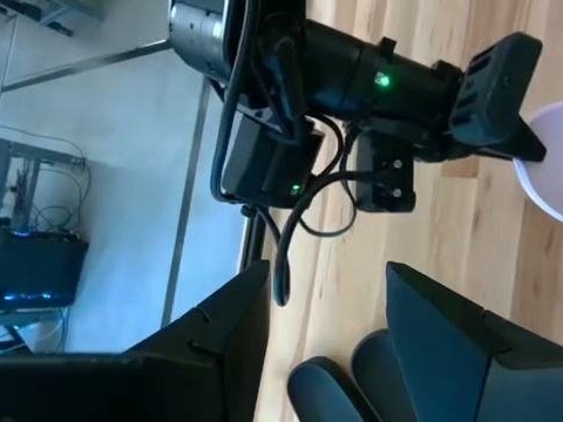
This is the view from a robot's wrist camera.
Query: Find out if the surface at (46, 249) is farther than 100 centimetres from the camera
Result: Yes
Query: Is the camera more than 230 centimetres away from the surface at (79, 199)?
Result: Yes
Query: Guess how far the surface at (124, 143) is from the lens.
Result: 270 centimetres
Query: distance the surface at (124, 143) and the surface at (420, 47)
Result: 260 centimetres
